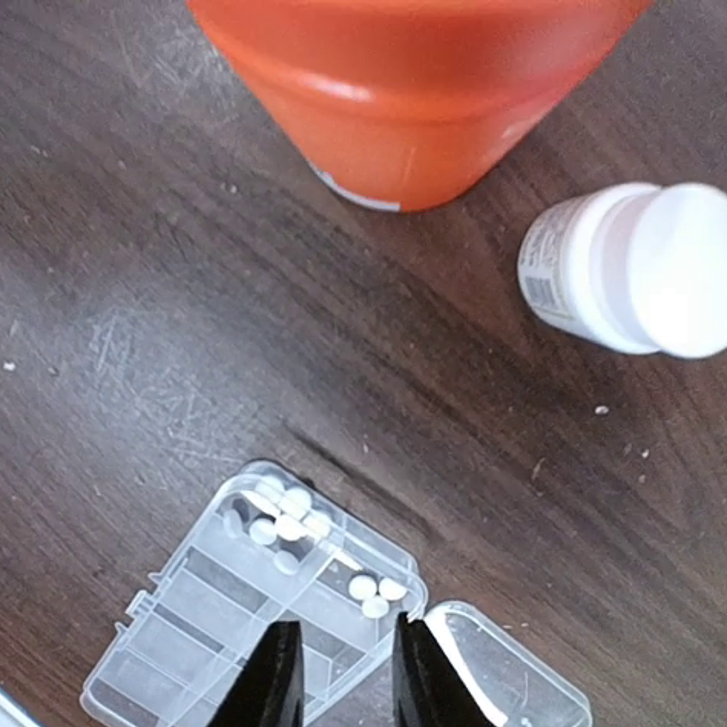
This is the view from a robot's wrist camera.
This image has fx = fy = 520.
Prompt: Tallying items from right to left across the image, does the white bottle at <643, 269> get tallied before the orange bottle at <401, 95>?
Response: yes

Prompt: If the white bottle at <643, 269> were pushed directly away from the centre of the photo, which way would it move in the image, left or right?
Response: right

